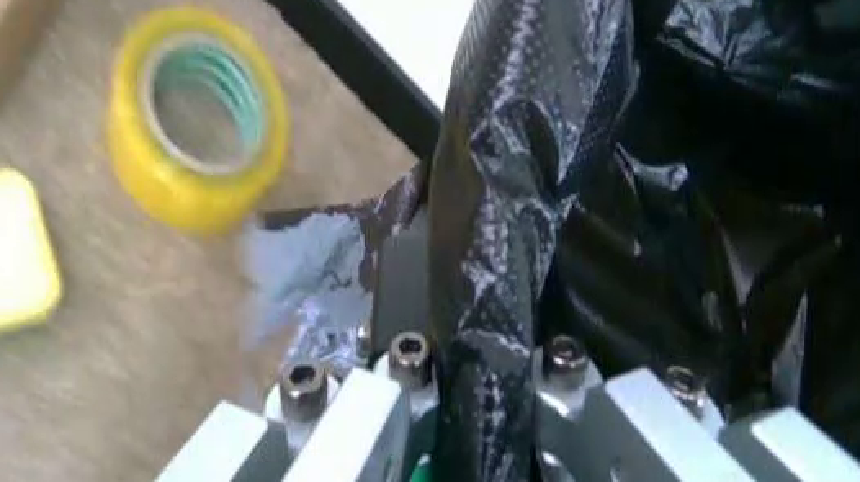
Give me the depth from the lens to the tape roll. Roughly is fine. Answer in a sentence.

The camera's distance to the tape roll comes out to 38 cm.

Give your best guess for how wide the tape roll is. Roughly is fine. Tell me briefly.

The tape roll measures 12 cm across.

